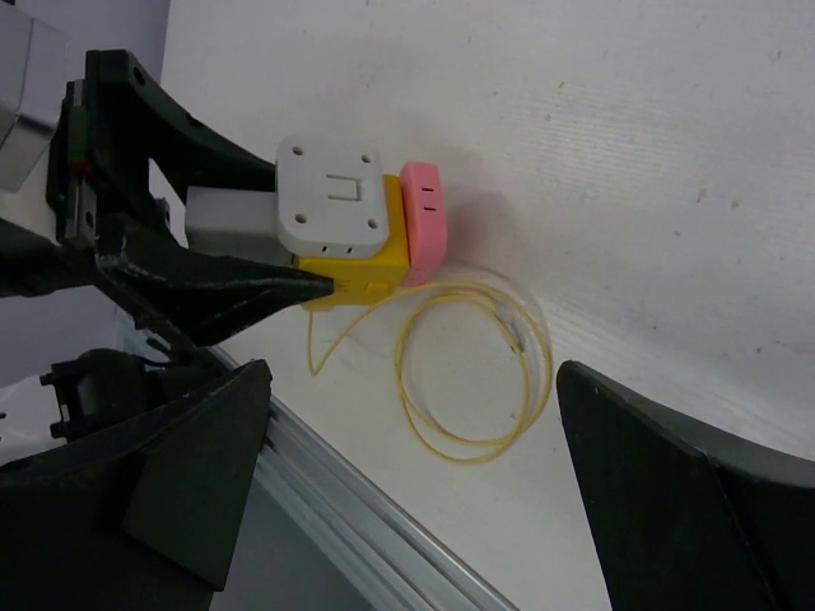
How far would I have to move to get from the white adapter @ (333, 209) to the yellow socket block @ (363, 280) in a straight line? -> 1.8 inches
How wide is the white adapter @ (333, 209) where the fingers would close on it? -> 2.1 inches
